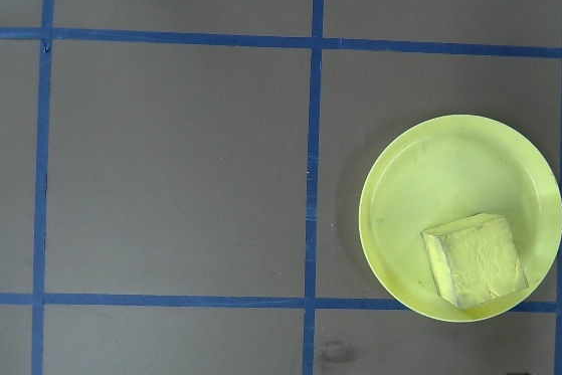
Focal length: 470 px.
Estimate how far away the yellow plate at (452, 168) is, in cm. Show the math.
Real size ~ 18.4 cm
Edges: (460, 115), (460, 321)
Size in the image = 321 - 115 = 206 px
Distance = focal length * real size / size in the image = 470 * 18.4 / 206 = 42.0 cm
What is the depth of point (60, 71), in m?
0.413
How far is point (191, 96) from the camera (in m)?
0.418
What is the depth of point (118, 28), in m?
0.414
